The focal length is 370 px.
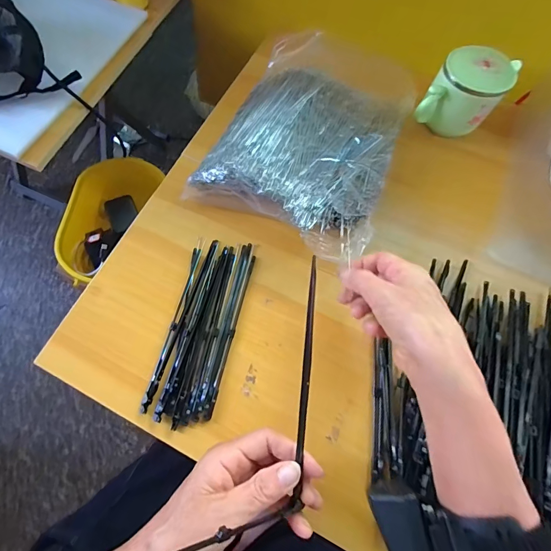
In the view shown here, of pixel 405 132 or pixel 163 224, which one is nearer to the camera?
pixel 163 224

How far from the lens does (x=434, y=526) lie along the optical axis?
263mm

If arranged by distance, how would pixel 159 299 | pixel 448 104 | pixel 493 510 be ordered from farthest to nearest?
1. pixel 448 104
2. pixel 159 299
3. pixel 493 510

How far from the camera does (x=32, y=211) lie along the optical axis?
0.964m

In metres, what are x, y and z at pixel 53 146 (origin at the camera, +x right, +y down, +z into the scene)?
(-0.304, -0.177, 0.453)

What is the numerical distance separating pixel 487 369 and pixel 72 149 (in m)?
1.136

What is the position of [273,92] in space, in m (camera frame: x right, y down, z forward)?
(-0.006, -0.225, 0.437)

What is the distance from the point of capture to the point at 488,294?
427 millimetres

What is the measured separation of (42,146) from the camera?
0.444 meters

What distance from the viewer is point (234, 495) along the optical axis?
10.39 inches

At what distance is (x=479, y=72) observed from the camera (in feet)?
1.471

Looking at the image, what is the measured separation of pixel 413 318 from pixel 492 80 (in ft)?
1.135

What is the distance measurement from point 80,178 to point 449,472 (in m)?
0.627

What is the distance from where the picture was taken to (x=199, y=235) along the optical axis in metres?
0.412

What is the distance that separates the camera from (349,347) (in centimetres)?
39.2

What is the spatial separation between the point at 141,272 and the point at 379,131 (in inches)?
12.65

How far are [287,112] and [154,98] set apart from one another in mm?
918

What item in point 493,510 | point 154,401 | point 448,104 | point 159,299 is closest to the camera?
point 493,510

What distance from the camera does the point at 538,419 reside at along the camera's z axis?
0.377 m

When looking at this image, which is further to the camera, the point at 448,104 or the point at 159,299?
the point at 448,104

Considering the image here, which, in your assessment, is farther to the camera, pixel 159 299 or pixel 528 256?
pixel 528 256

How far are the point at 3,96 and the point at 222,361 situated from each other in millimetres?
455

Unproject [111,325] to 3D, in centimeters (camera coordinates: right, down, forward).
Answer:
(-17.6, 5.2, 37.0)
